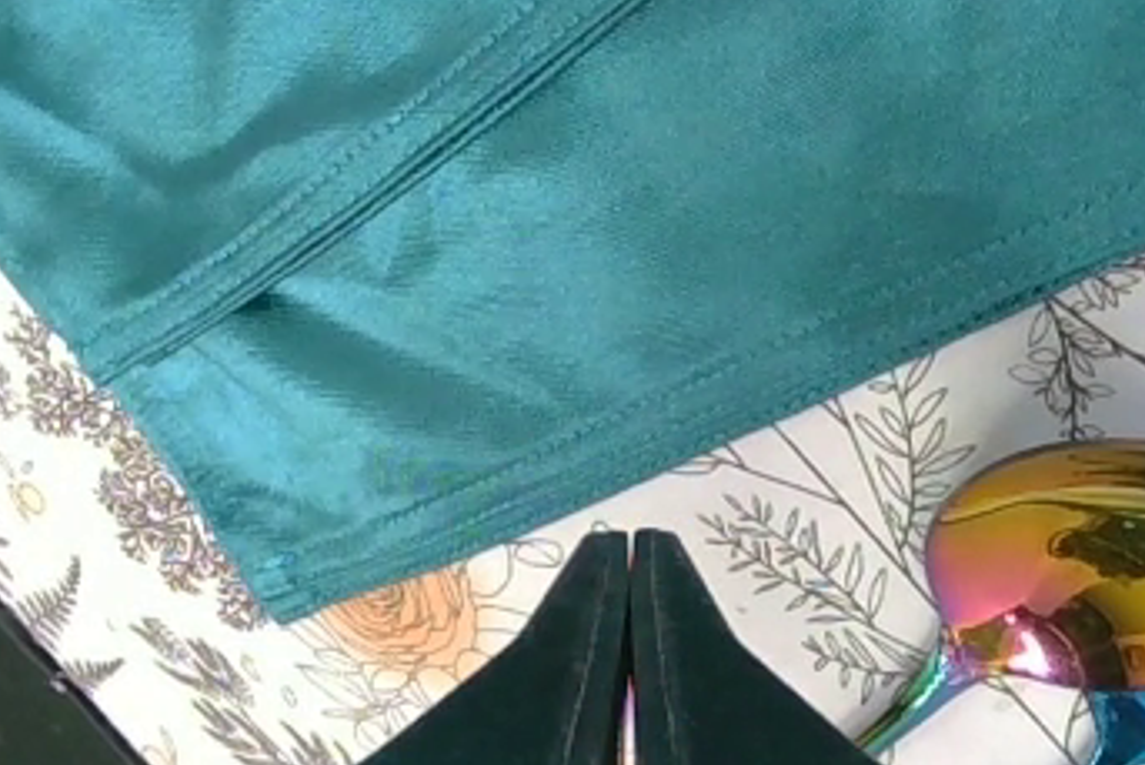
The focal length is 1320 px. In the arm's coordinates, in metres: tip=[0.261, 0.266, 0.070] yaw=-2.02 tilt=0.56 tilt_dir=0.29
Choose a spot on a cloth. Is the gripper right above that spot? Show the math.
Cloth: at (495, 35)
Where the gripper would land: (778, 371)
Error right in the picture ≈ -0.043 m
Error up in the picture ≈ 0.046 m
Picture right, in the arm's axes = (cos(yaw), sin(yaw)) = (cos(-2.02), sin(-2.02)) = (-0.434, -0.901)
Picture up, in the arm's axes = (-sin(yaw), cos(yaw)) = (0.901, -0.434)
Move = error right × picture right + error up × picture up = -0.043 × (-0.434, -0.901) + 0.046 × (0.901, -0.434) = (0.060, 0.019) m
Target = tip + move = (0.261, 0.266) + (0.060, 0.019) = (0.321, 0.285) m
Length of the move = √(0.060² + 0.019²) = 0.063 m
Lined up (within 0.02 m)? 0.063 ≥ 0.02, so no
